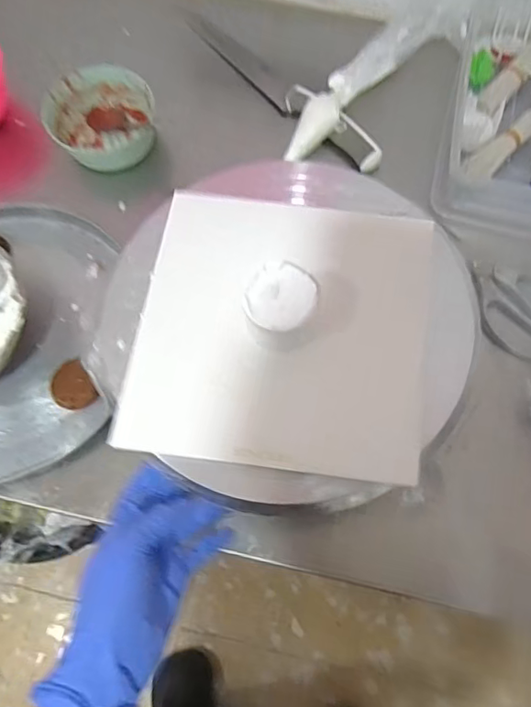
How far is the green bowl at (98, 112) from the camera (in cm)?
63.8
